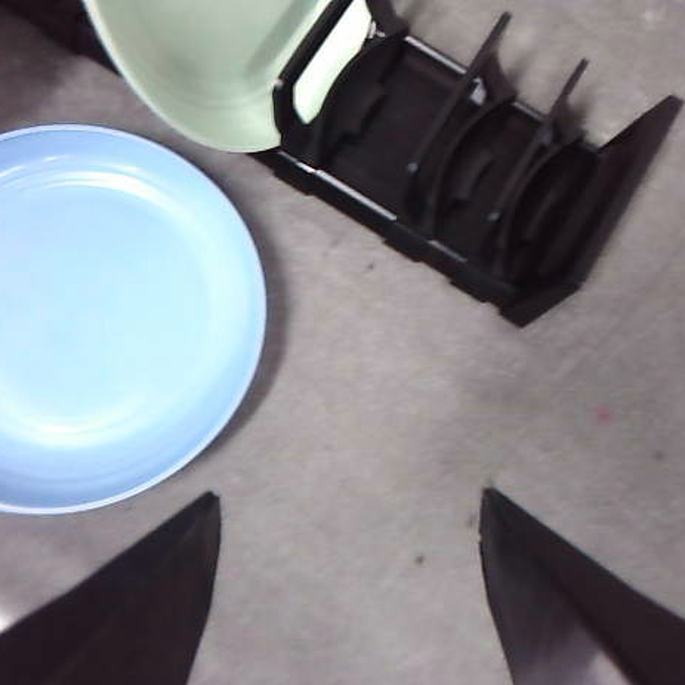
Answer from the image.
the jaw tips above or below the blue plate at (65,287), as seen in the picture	below
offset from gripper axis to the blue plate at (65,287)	left: 6 inches and down: 1 inch
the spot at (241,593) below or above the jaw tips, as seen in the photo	below
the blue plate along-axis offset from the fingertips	9 inches
